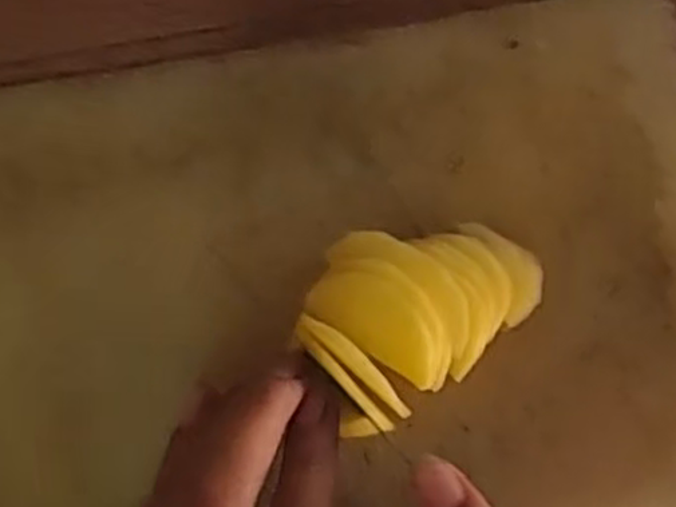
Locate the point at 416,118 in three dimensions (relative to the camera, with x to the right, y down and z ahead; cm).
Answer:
(2.2, -3.6, 25.8)

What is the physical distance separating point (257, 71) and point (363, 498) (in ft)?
0.391

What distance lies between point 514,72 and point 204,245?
96mm

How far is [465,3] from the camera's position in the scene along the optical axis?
262mm

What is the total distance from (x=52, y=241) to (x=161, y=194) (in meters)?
0.031

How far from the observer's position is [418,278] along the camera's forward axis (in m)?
0.234

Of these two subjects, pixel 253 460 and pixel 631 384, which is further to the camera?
pixel 631 384

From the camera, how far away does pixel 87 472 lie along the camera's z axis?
0.248 m

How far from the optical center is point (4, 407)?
25.2 cm

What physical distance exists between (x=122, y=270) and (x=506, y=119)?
0.363 feet

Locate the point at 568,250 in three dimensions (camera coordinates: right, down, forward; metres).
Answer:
(0.063, -0.001, 0.249)

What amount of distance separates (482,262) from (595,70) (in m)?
0.063

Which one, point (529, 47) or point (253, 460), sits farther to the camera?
point (529, 47)

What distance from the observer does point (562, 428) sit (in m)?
0.246

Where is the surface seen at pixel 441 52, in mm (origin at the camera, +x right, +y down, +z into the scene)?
(29, -54, 260)

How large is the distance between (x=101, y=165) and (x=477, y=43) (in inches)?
4.18

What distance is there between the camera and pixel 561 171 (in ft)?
0.830

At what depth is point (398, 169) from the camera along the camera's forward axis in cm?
25.6

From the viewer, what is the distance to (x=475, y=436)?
0.248m

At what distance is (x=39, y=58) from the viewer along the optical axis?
0.266 meters

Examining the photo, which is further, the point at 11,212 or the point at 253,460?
the point at 11,212
